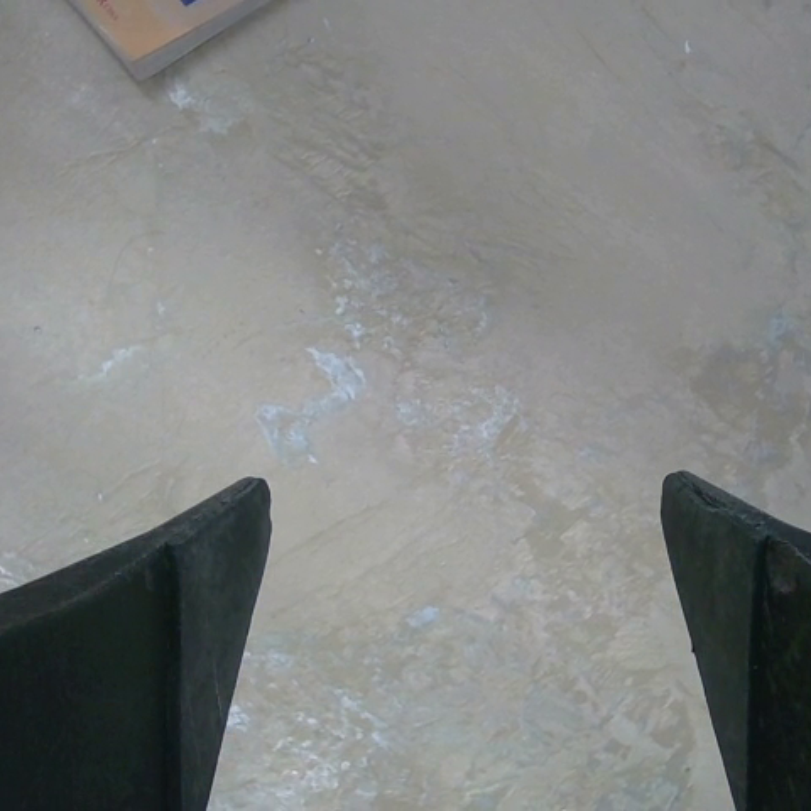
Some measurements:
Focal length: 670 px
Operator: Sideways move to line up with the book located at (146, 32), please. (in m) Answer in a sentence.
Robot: The left/right gap between the gripper fingers and the book located at (146, 32) measures 0.146 meters left.
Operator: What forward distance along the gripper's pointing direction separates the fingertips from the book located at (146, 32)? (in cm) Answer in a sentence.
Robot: The fingertips would draw level with the book located at (146, 32) after a forward move of 24.6 centimeters.
